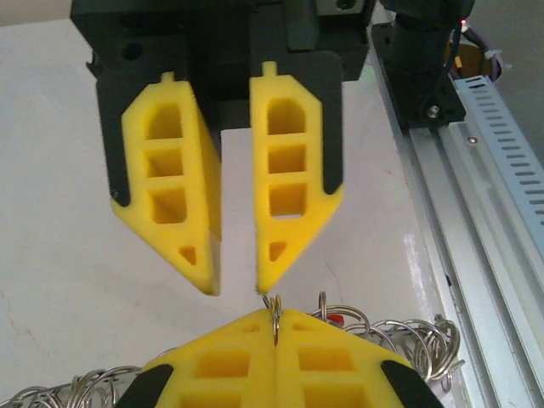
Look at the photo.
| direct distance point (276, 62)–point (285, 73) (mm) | 4 |
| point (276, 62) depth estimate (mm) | 92 |
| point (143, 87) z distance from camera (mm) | 92 |
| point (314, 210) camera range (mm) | 93 |
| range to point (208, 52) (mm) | 108 |
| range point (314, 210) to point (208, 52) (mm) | 62 |
